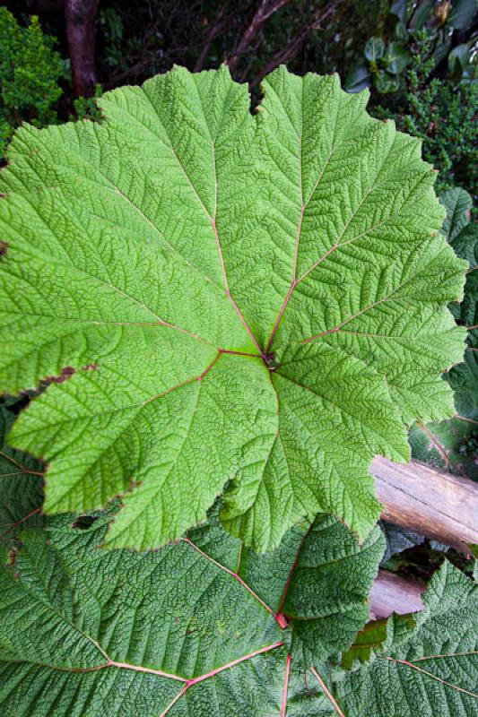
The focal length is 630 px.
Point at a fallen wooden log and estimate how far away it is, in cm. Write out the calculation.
Pixel: (395, 595)
Edge pixels: (370, 599), (424, 589)
Span in the image = √((424 − 370)² + (599 − 589)²) = 55 px
True span ≈ 13.0 cm
Depth = focal length × true span / span in the image = 630 × 13.0 / 55 = 148.9 cm
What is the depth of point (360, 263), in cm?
114.8
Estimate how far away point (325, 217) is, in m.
1.157
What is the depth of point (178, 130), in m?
1.122
